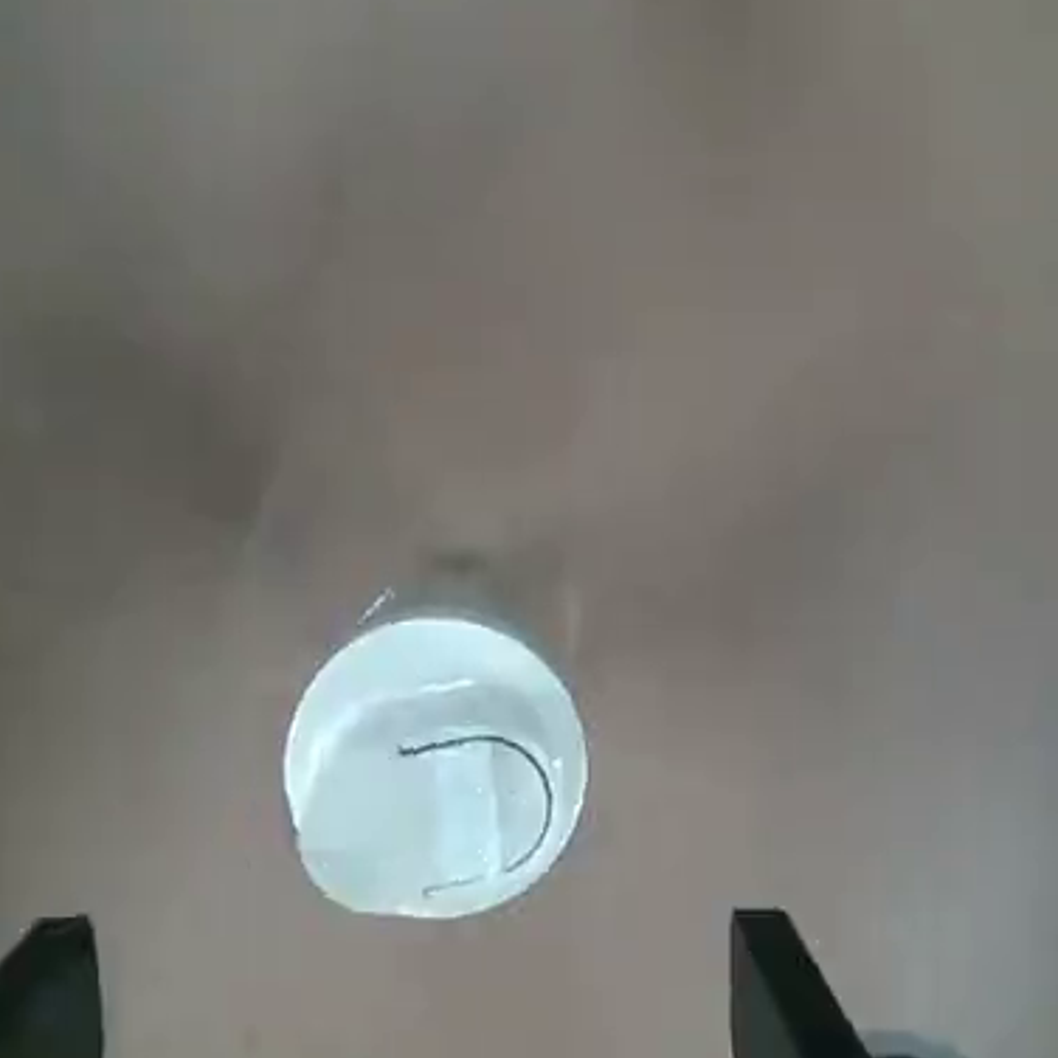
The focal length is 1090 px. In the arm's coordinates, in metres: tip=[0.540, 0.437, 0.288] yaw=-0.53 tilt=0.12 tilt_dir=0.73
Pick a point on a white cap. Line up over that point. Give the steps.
White cap: at (429, 794)
Going straight down, the gripper lands at: (428, 868)
Gap right in the image: about 0.000 m
Gap up in the image: about 0.012 m
Image right, in the arm's axes = (cos(yaw), sin(yaw)) = (cos(-0.53), sin(-0.53)) = (0.863, -0.506)
Image up, in the arm's axes = (-sin(yaw), cos(yaw)) = (0.506, 0.863)
Move = gap right * image right + gap up * image up = 0.000 * (0.863, -0.506) + 0.012 * (0.506, 0.863) = (0.006, 0.010) m
New position = tip + move = (0.540, 0.437) + (0.006, 0.010) = (0.546, 0.447) m
Length of the move = sqrt(0.006^2 + 0.010^2) = 0.012 m
Lined up before moving (within 0.02 m)? 0.012 < 0.02, so yes
